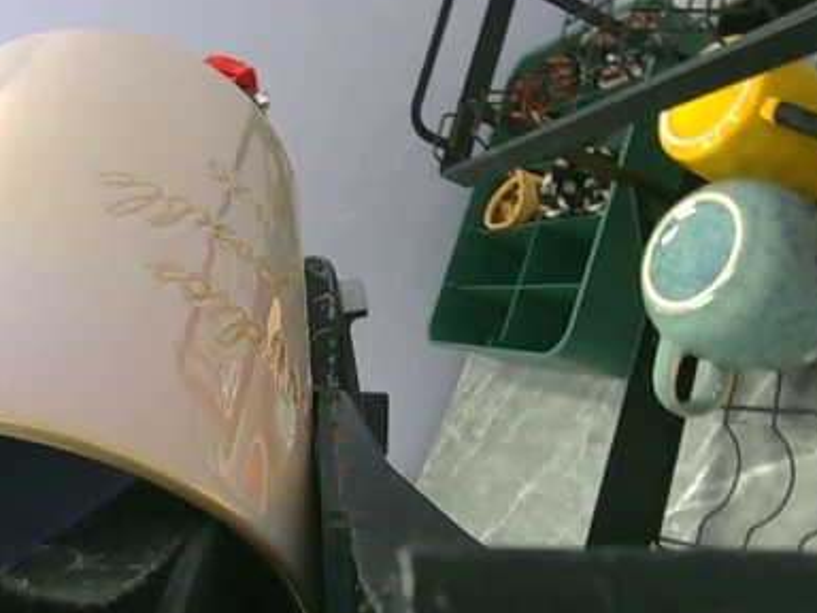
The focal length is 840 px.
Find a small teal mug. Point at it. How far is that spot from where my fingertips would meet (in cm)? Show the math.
Where the fingertips would meet: at (289, 406), depth ≈ 14.9 cm
Small teal mug: at (752, 279), depth ≈ 43.8 cm
Ahead = object depth − fingertip depth = 43.8 − 14.9 = 28.9 cm
Right of the fingertips ≈ 23.3 cm
Down from the fingertips ≈ -3.0 cm
Distance = √(ahead² + right² + down²) = √(28.9² + 23.3² + (-3.0)²) = 37.2 cm
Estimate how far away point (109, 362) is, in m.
0.094
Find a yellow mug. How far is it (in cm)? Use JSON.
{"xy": [764, 126], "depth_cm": 47.6}
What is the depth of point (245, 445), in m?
0.098
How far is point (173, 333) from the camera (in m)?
0.102
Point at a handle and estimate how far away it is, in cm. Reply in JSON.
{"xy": [713, 382], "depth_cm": 53.3}
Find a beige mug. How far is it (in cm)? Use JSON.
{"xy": [45, 311], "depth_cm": 9.6}
